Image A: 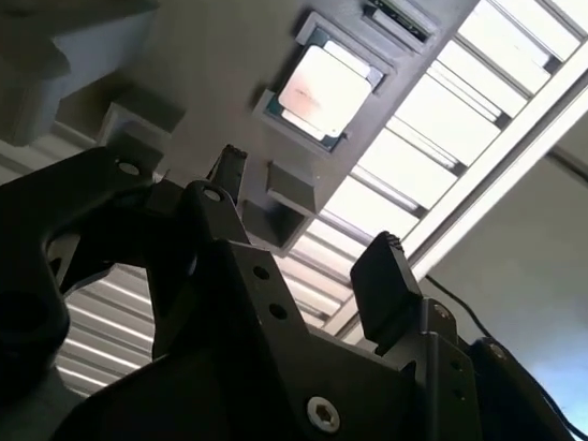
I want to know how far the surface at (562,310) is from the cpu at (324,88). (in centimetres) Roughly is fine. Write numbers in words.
One hundred five centimetres.
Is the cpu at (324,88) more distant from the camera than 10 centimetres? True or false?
True.
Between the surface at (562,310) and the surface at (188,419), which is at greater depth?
The surface at (562,310).
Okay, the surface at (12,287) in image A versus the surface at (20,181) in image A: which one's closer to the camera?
The surface at (12,287) in image A.
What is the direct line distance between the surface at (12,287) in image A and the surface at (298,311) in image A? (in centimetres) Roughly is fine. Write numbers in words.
Five centimetres.
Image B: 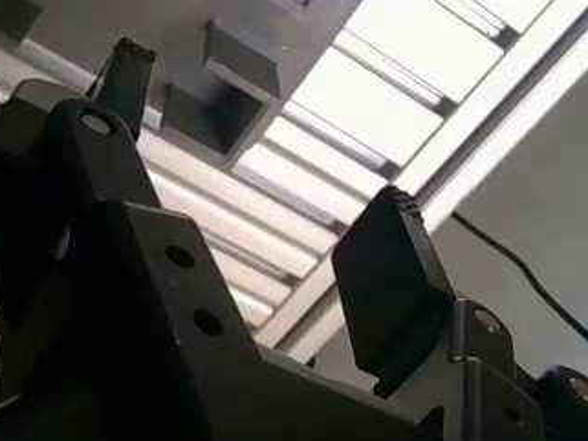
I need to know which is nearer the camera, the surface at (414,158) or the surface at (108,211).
The surface at (108,211).
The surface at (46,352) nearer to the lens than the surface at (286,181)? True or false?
True.
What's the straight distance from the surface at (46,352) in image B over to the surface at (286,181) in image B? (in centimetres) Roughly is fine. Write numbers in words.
Twenty-six centimetres.
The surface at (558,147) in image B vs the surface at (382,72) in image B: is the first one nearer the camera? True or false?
False.
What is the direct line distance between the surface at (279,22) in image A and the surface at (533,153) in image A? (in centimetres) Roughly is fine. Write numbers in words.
Nineteen centimetres.
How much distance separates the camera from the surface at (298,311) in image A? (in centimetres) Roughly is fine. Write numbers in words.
Eight centimetres.
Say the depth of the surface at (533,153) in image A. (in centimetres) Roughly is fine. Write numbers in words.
Twenty-eight centimetres.
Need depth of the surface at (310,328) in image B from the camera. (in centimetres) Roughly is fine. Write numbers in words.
Forty centimetres.
